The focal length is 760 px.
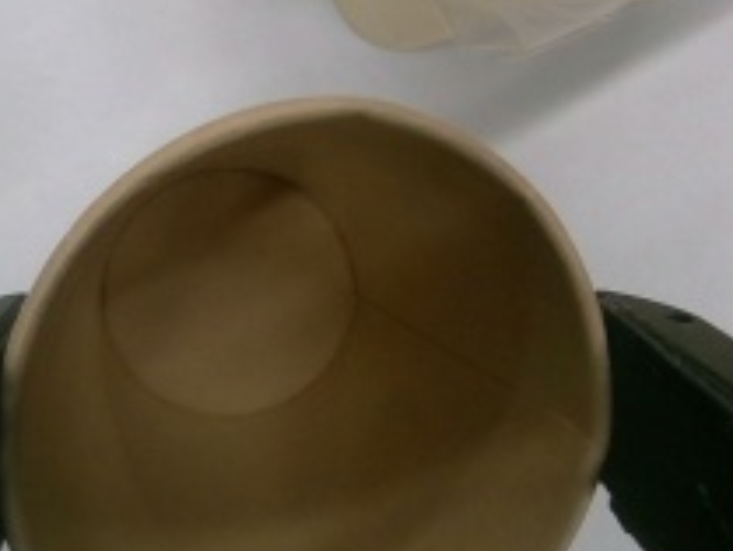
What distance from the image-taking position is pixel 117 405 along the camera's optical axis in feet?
0.416

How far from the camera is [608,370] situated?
92mm

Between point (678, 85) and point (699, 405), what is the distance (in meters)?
0.262

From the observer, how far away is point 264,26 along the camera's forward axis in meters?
0.261

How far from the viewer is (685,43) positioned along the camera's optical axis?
0.311m

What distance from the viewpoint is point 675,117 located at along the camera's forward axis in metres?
0.314

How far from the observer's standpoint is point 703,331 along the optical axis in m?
0.091

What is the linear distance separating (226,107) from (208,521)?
18.3cm

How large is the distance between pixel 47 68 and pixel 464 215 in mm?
196

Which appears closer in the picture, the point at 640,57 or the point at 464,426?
the point at 464,426

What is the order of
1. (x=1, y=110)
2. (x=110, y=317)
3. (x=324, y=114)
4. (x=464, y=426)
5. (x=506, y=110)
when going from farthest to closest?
(x=506, y=110)
(x=1, y=110)
(x=110, y=317)
(x=464, y=426)
(x=324, y=114)

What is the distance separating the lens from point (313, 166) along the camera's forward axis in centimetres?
12.3

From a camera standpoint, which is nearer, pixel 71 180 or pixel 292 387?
pixel 292 387

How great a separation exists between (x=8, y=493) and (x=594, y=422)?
0.064 meters

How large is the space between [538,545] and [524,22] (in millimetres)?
123

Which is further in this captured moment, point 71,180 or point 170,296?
point 71,180

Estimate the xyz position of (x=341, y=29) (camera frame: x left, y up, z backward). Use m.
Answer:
(0.010, 0.086, -0.270)

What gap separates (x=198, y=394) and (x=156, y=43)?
147mm

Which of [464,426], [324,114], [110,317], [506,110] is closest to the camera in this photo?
[324,114]

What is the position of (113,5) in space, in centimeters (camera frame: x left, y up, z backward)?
(8.4, 9.0, -24.5)

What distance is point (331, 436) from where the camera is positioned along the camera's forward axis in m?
0.131

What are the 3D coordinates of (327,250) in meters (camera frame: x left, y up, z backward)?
(0.008, 0.005, -0.154)

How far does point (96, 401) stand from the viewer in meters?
0.115
